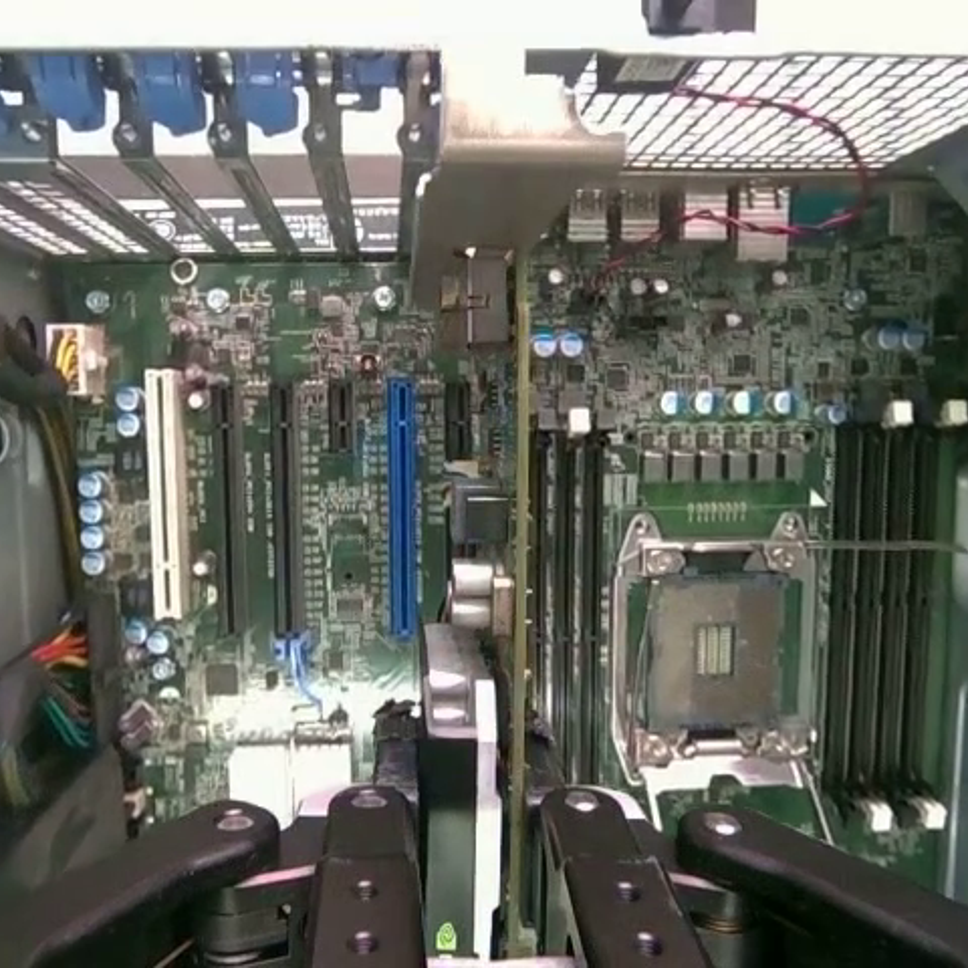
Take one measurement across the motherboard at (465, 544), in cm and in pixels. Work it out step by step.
Real span ~ 31.2 cm
Edges: (83, 544), (942, 544)
Span in the image = 942 - 83 = 859 px
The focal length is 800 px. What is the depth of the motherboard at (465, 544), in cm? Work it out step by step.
Depth = focal length * real span / span in the image = 800 * 31.2 / 859 = 29.1 cm
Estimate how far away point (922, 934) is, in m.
0.078
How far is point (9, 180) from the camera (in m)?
0.180
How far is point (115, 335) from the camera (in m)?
0.277
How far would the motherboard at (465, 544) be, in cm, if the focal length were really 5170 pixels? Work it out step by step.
Depth = focal length * real span / span in the image = 5170 * 31.2 / 859 = 187.8 cm
